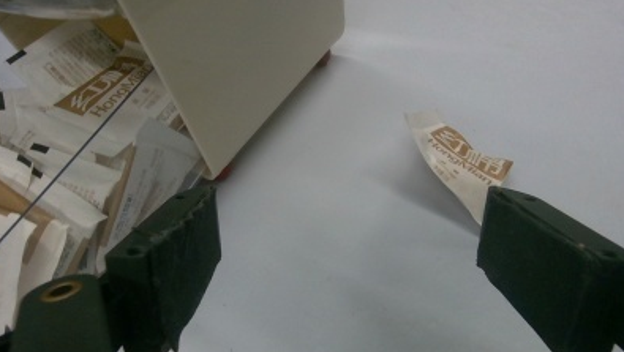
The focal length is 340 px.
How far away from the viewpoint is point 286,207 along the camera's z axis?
0.18 m

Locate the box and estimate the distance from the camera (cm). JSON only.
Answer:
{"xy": [236, 62], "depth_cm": 16.5}

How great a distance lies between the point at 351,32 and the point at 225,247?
21.0 cm

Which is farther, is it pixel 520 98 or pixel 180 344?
pixel 520 98

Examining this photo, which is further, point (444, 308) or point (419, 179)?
point (419, 179)

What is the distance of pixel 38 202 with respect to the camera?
13.3cm

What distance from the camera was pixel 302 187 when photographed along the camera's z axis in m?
0.19

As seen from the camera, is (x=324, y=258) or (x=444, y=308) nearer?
(x=444, y=308)

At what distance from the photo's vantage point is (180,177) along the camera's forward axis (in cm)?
16.2

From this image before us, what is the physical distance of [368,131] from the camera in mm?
212

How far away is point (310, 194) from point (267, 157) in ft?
0.13

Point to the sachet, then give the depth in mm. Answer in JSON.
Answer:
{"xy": [460, 160], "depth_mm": 174}

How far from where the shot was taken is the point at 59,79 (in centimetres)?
17.7

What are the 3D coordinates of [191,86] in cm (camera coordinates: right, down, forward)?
(-5.0, -3.8, 14.5)

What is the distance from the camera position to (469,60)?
0.24 meters

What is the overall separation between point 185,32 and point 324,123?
0.11 meters

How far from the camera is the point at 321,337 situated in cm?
14.0

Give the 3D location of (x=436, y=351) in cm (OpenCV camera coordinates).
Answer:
(4.9, 6.8, 13.2)

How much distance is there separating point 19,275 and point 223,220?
0.277 ft
